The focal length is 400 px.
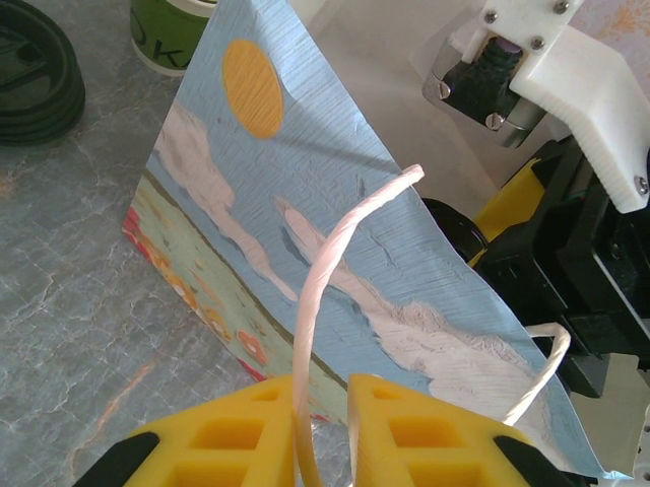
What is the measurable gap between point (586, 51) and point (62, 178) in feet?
1.108

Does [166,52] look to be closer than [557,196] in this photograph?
No

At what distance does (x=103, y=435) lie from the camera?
0.281 metres

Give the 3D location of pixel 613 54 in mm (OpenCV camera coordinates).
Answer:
(93, -60, 126)

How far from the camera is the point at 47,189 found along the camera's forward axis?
300 millimetres

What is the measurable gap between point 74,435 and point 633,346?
321 mm

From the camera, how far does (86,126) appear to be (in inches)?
12.83

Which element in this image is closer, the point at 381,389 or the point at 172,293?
the point at 381,389

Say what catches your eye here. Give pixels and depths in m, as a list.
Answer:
- green cup (173, 30): 0.312 m

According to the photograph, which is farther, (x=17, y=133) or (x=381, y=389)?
(x=17, y=133)

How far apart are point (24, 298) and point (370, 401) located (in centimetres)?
29.6

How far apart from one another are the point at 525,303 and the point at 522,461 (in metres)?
0.086

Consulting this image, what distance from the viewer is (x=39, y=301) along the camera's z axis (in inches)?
11.06

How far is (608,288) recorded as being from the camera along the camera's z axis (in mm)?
109

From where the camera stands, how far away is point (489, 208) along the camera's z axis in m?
0.206

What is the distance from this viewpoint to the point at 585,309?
12.1cm

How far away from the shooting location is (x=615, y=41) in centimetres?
48.1

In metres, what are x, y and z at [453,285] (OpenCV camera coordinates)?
(0.044, 0.014, 0.131)
